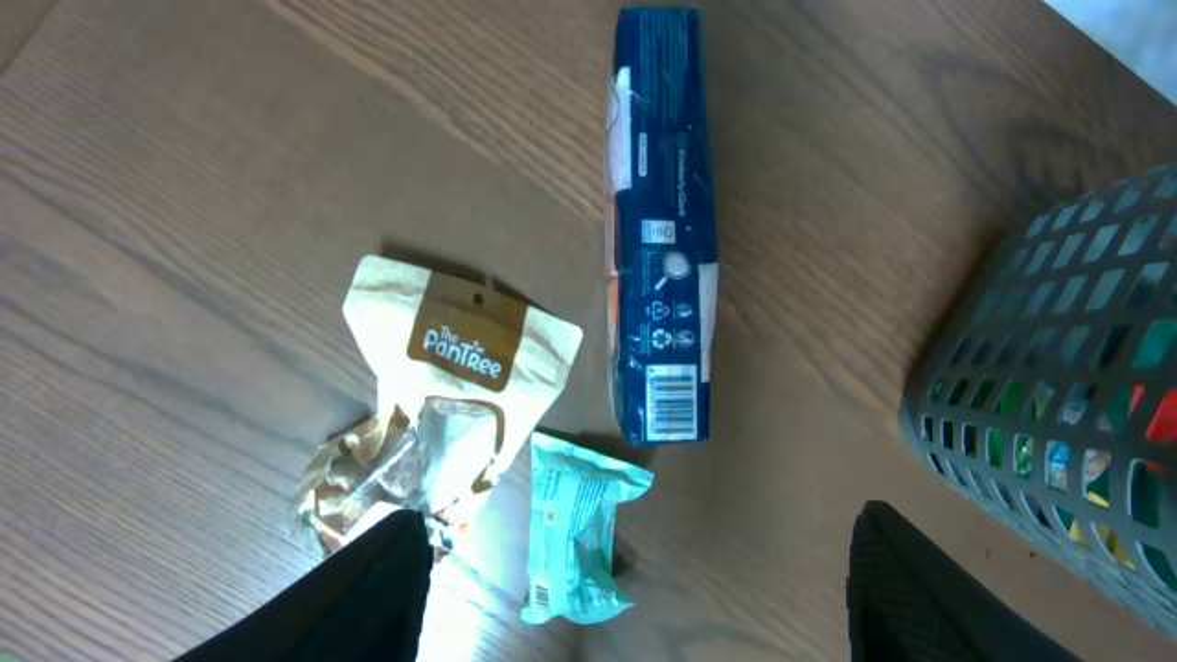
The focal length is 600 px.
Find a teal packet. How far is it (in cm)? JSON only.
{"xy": [582, 480], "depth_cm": 39.3}
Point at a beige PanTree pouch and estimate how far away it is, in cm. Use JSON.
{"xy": [468, 352], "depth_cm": 38.1}
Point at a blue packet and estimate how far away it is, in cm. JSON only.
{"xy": [659, 228], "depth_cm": 36.5}
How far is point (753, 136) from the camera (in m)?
0.444
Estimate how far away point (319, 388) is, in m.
0.409
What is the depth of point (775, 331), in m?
0.446
